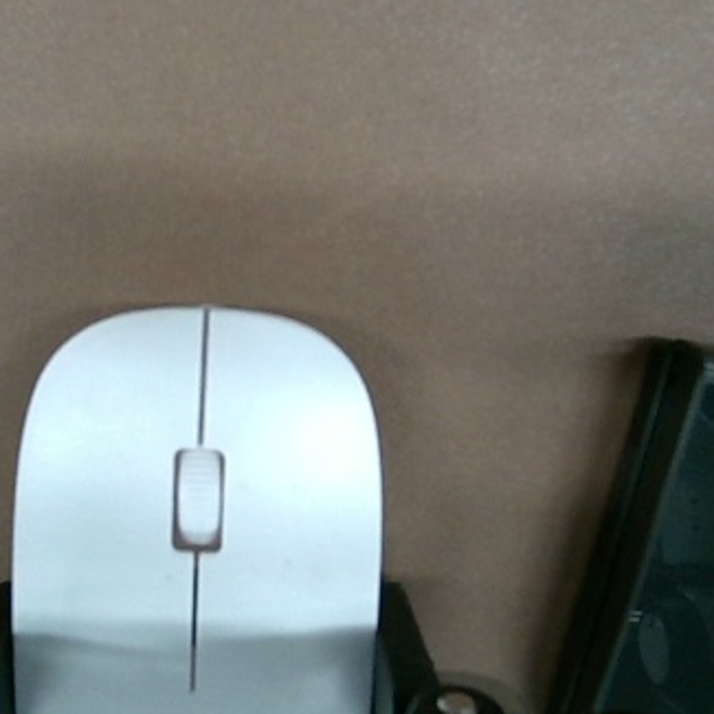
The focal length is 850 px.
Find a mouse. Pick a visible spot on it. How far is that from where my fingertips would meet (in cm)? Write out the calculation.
Where the fingertips would meet: at (199, 658), depth ≈ 16.4 cm
Mouse: at (198, 501), depth ≈ 12.7 cm
Ahead = object depth − fingertip depth = 12.7 − 16.4 = -3.7 cm
Right of the fingertips ≈ 0.2 cm
Down from the fingertips ≈ -3.8 cm
Total distance = √(ahead² + right² + down²) = √((-3.7)² + 0.2² + (-3.8)²) = 5.3 cm
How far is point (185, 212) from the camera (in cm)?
13.8
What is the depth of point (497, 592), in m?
0.15
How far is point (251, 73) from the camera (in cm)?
13.3
